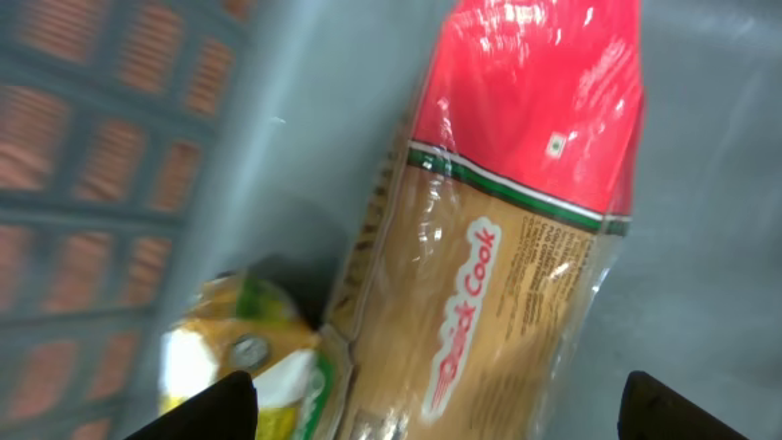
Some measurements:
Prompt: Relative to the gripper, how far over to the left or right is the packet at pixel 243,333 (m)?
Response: left by 0.053

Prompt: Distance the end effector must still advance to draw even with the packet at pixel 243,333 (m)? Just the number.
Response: 0.029

